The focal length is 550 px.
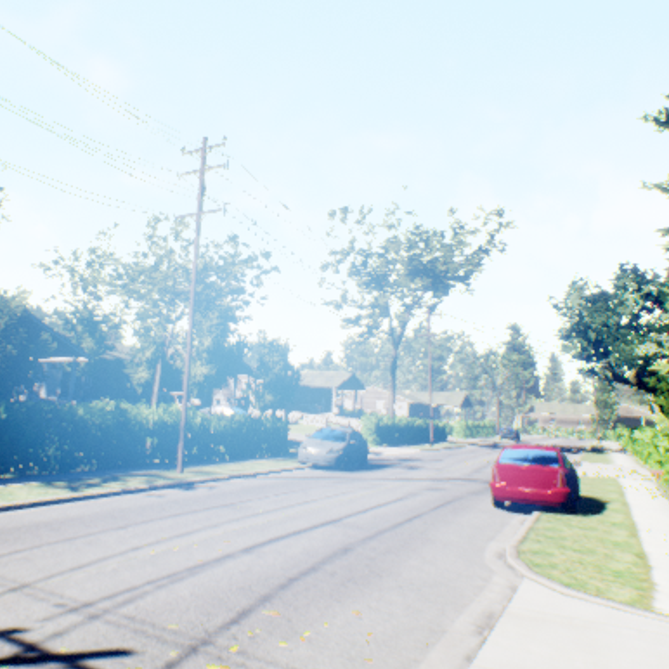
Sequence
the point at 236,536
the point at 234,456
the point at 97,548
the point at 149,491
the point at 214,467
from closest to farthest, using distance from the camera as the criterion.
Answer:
the point at 97,548 → the point at 236,536 → the point at 149,491 → the point at 214,467 → the point at 234,456

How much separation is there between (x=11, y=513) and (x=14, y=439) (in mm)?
4798

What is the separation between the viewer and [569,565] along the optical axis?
9776 millimetres

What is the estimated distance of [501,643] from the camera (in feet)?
20.9

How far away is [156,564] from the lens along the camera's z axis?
8.00 meters

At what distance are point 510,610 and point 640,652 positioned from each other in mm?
1398

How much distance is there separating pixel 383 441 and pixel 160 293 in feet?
80.9

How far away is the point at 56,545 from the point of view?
27.9 feet

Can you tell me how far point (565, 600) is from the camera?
815cm

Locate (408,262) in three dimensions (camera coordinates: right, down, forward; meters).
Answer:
(6.07, -6.58, 50.85)

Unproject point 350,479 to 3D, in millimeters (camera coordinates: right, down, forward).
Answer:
(332, 5011, 20576)

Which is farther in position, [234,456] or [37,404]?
[234,456]

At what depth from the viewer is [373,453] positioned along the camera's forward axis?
34616 mm

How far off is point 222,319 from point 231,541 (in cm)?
2559

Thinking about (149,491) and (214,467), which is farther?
(214,467)

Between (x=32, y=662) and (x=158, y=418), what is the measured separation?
15962mm

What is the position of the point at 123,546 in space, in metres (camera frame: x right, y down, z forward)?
(-3.41, 3.35, 8.78)

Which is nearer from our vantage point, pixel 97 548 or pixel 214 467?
pixel 97 548

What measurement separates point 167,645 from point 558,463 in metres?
12.6

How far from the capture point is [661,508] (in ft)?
58.4

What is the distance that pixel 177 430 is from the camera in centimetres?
2101

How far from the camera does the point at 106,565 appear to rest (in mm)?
7695

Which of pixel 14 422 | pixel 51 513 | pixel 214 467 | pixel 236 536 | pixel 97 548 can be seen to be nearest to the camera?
pixel 97 548
